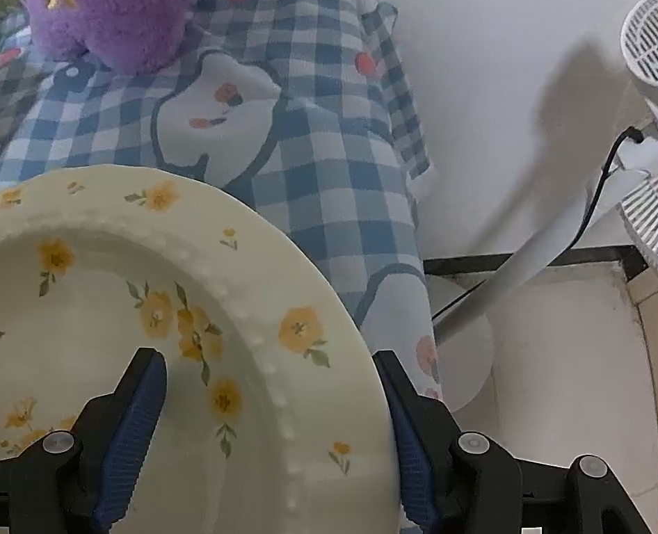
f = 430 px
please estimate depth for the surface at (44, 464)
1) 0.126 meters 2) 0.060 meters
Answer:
2
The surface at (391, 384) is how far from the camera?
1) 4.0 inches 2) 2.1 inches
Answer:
1
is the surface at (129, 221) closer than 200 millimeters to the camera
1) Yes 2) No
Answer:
1
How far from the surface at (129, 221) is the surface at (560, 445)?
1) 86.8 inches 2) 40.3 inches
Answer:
2
